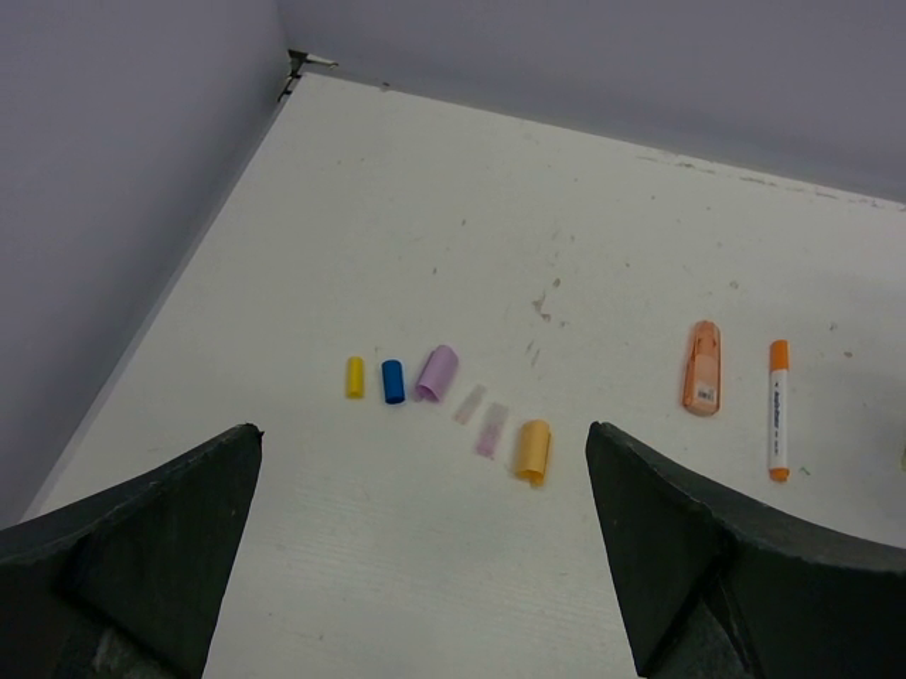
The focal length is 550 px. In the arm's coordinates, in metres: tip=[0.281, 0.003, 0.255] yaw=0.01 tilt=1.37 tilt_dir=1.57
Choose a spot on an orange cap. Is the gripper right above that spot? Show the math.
Orange cap: at (779, 355)
Going straight down, the gripper lands at: (425, 571)
Gap right in the image: about 0.288 m
Gap up in the image: about 0.165 m
Image right, in the arm's axes = (cos(yaw), sin(yaw)) = (cos(0.01), sin(0.01)) = (1.000, 0.010)
Image up, in the arm's axes = (-sin(yaw), cos(yaw)) = (-0.010, 1.000)
Move = gap right * image right + gap up * image up = 0.288 * (1.000, 0.010) + 0.165 * (-0.010, 1.000) = (0.286, 0.168) m
Target = tip + move = (0.281, 0.003) + (0.286, 0.168) = (0.567, 0.171) m
Length of the move = sqrt(0.286^2 + 0.168^2) = 0.332 m
Lined up (within 0.02 m)? 0.332 >= 0.02, so no
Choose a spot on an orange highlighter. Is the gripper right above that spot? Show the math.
Orange highlighter: at (704, 368)
Going straight down, the gripper lands at: (425, 571)
Gap right in the image: about 0.215 m
Gap up in the image: about 0.148 m
Image right, in the arm's axes = (cos(yaw), sin(yaw)) = (cos(0.01), sin(0.01)) = (1.000, 0.010)
Image up, in the arm's axes = (-sin(yaw), cos(yaw)) = (-0.010, 1.000)
Move = gap right * image right + gap up * image up = 0.215 * (1.000, 0.010) + 0.148 * (-0.010, 1.000) = (0.214, 0.150) m
Target = tip + move = (0.281, 0.003) + (0.214, 0.150) = (0.495, 0.153) m
Length of the move = sqrt(0.214^2 + 0.150^2) = 0.261 m
Lined up (within 0.02 m)? 0.261 >= 0.02, so no
